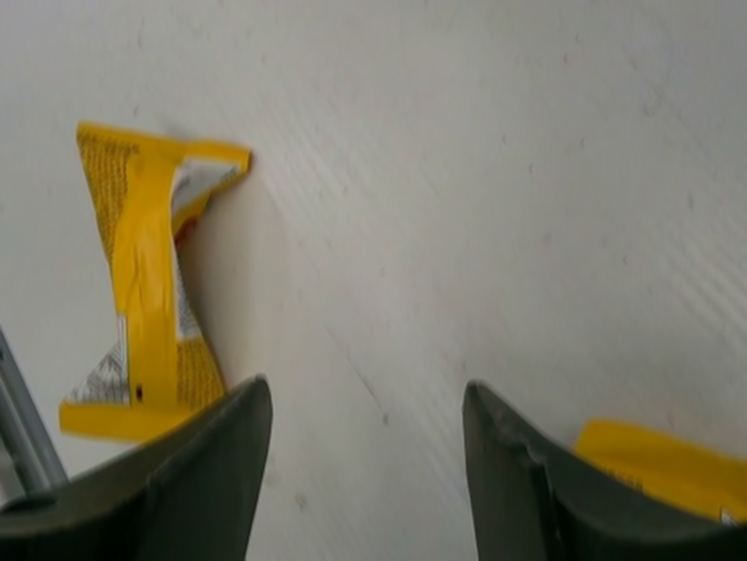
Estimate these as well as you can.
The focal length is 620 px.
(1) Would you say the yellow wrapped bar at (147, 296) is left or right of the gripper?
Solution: left
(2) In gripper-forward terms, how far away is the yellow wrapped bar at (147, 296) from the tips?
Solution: 6.4 cm
